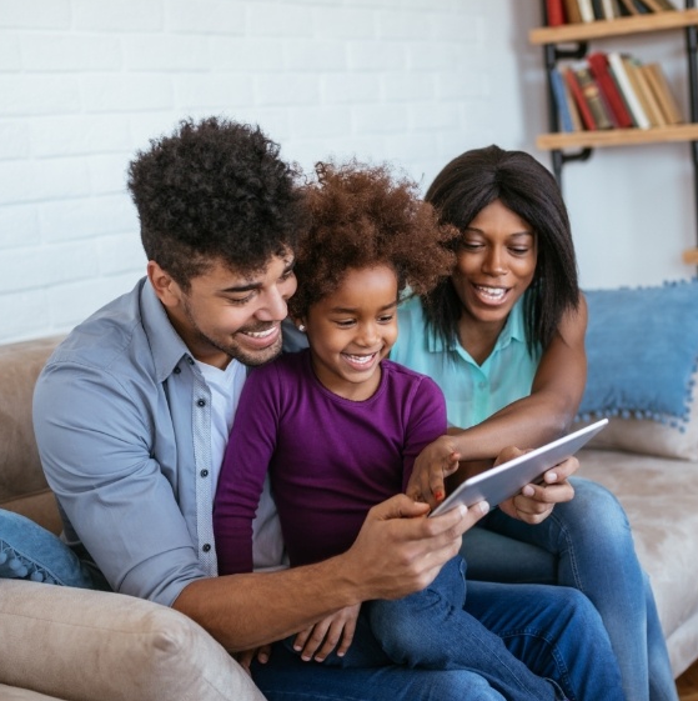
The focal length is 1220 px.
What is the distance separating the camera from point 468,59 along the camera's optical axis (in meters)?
3.75

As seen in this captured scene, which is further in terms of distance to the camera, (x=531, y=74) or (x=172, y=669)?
(x=531, y=74)

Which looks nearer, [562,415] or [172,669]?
[172,669]

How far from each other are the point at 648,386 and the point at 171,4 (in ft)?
4.53

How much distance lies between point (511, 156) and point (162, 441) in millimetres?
800

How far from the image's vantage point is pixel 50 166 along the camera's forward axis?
2.53 m

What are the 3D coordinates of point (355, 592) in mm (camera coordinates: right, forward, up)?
(7, 1404, -279)

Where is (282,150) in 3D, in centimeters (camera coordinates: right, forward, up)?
(-17, 311, 51)

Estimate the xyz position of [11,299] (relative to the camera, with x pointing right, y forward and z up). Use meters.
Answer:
(-0.68, 2.46, 0.10)

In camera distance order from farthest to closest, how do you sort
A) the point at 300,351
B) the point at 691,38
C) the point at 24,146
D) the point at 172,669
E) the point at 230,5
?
1. the point at 691,38
2. the point at 230,5
3. the point at 24,146
4. the point at 300,351
5. the point at 172,669

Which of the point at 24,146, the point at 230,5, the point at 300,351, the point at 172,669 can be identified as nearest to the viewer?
the point at 172,669

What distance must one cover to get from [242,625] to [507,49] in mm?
2876

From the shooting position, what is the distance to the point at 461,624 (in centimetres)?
157

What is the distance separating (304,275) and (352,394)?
0.19 metres

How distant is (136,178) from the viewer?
153cm

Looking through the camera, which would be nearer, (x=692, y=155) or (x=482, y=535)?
(x=482, y=535)

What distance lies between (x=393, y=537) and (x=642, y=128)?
269cm

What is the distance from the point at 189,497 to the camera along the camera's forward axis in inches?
63.9

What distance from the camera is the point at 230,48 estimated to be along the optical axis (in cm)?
295

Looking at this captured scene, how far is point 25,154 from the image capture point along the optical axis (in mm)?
2475

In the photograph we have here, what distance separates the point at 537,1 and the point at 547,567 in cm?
264

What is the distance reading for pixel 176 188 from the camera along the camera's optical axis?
1.47m

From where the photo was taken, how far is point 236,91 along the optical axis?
9.75ft
